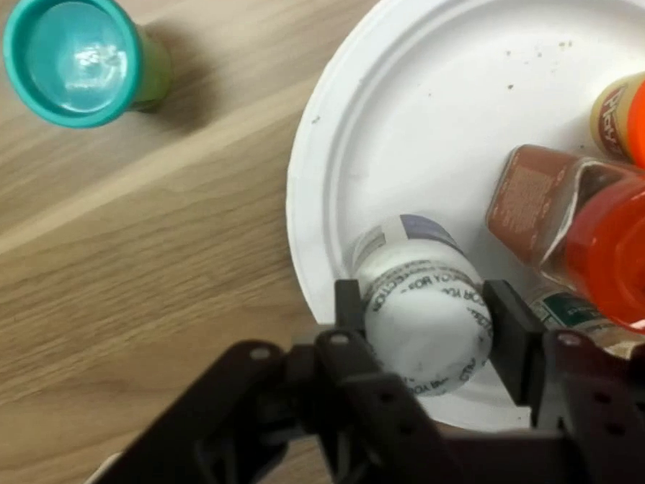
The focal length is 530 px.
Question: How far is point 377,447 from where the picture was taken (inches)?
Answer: 3.3 inches

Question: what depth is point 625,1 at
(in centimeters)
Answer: 21.5 centimeters

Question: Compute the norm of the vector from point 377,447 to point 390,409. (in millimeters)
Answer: 10 millimeters

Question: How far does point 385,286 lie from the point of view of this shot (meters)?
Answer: 0.155 meters

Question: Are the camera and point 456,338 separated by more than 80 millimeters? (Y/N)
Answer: Y

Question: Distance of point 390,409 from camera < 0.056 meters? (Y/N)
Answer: N

